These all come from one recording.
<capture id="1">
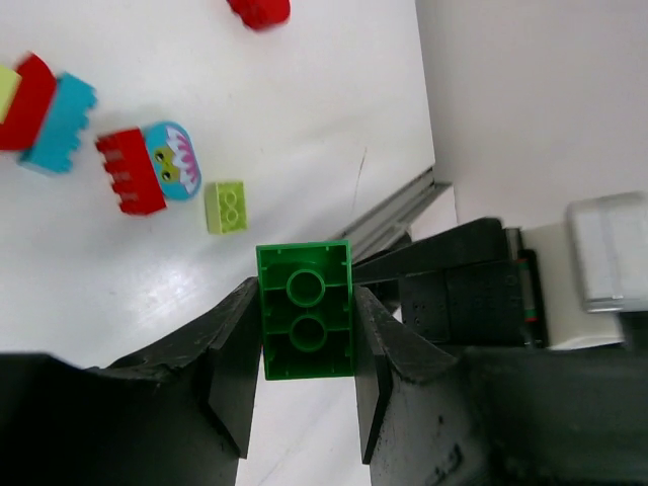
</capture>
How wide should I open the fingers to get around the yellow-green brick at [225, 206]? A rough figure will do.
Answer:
4 cm
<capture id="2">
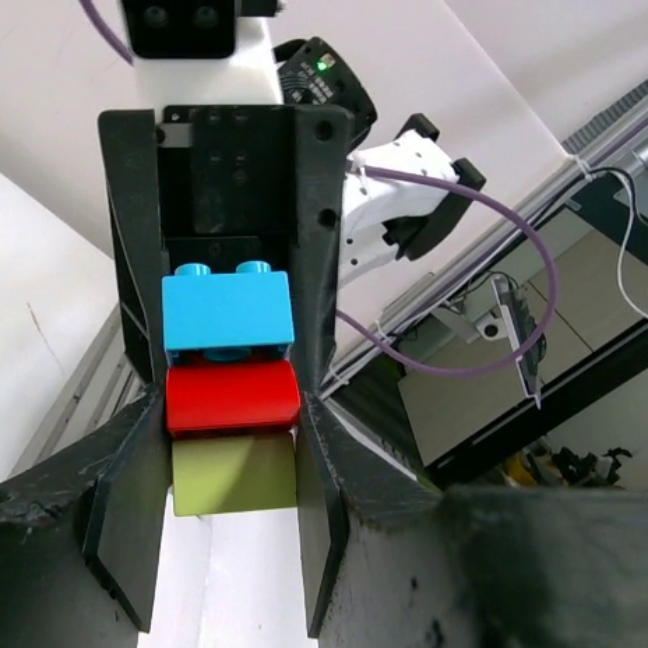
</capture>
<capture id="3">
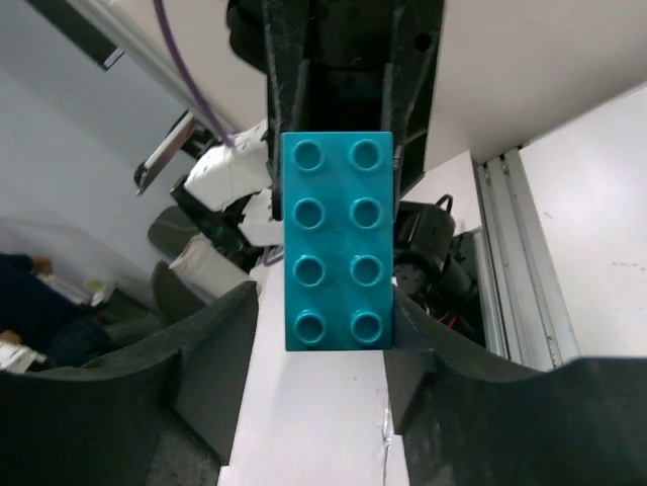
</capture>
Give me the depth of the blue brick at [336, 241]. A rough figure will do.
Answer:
11 cm
